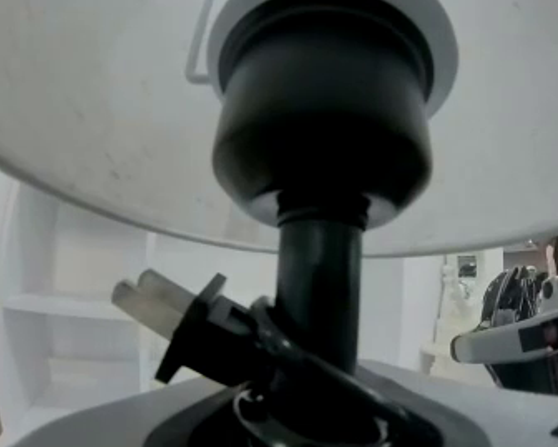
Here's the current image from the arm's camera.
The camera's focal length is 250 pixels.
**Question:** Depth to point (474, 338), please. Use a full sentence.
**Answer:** Along the camera's viewing axis, point (474, 338) is 178 mm out.

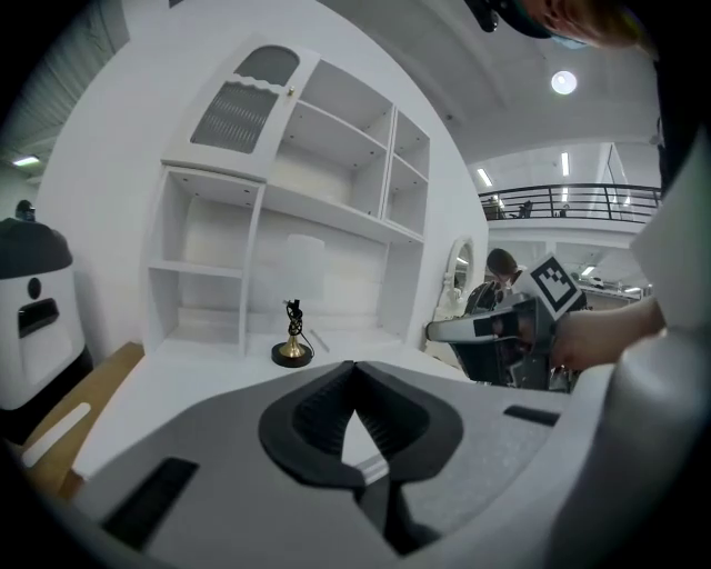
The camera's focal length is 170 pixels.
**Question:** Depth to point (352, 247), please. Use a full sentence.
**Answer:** Along the camera's viewing axis, point (352, 247) is 826 mm out.

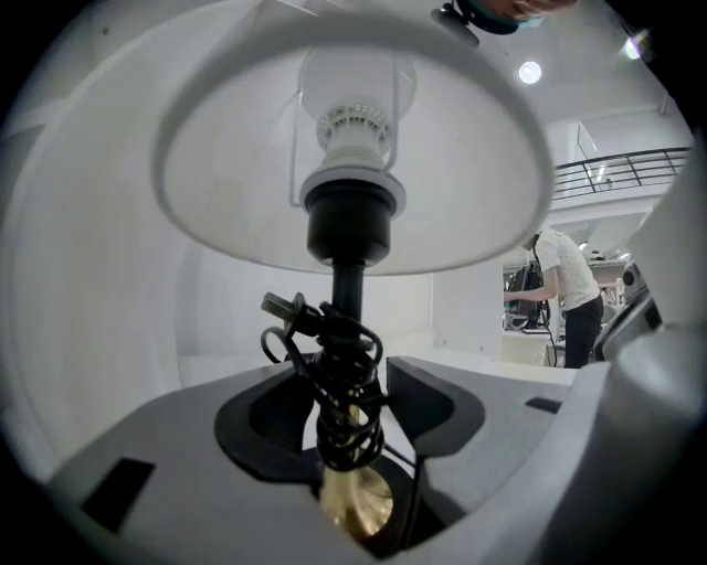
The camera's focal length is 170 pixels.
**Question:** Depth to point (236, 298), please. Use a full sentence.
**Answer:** Along the camera's viewing axis, point (236, 298) is 234 mm out.

